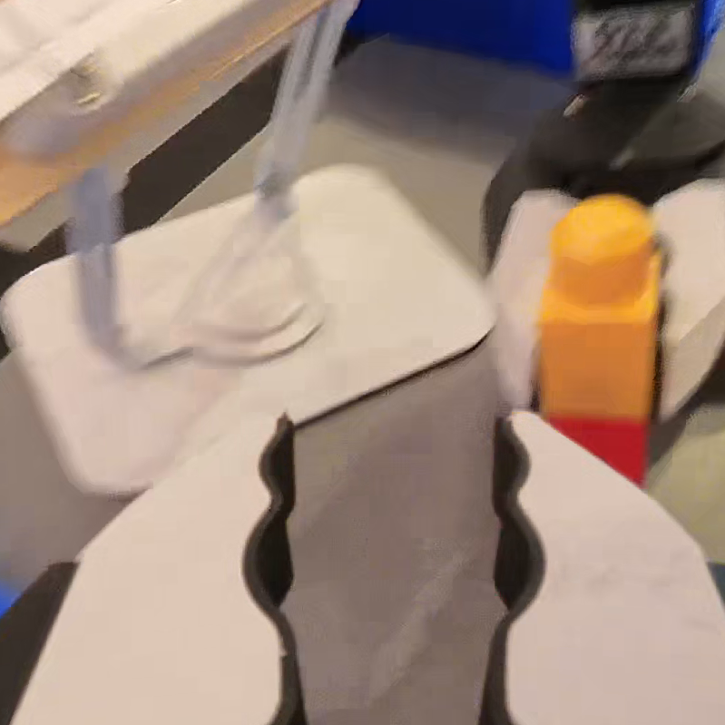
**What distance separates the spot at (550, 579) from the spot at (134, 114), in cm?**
Straight line: 20 centimeters.

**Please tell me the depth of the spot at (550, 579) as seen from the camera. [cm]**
I'd estimate 9 centimeters.

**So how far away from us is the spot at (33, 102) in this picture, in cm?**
20 centimeters.

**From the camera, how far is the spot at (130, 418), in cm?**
Estimated at 35 centimeters.

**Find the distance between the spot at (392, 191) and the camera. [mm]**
467 millimeters from the camera.

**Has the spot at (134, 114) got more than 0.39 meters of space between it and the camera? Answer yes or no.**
no

